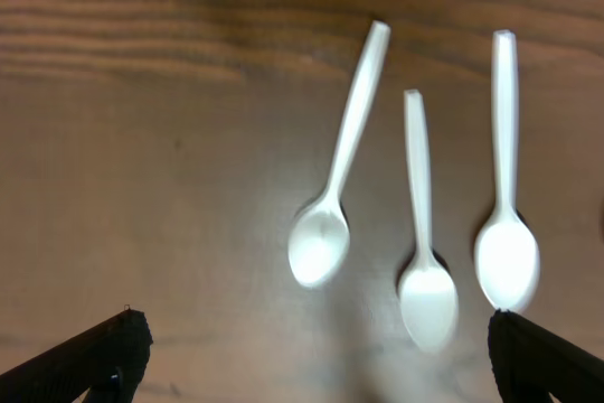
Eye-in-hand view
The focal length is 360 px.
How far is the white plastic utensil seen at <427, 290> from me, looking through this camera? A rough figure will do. 25 cm
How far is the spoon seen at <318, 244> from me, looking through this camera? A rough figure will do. 24 cm
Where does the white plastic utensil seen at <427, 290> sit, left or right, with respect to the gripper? right
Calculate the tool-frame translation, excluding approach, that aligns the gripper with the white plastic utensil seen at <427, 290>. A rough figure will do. right by 8 cm, down by 9 cm
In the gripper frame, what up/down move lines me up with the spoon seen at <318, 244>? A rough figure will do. down by 6 cm
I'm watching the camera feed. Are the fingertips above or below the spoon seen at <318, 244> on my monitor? below
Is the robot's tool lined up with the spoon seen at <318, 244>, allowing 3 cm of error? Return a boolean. false
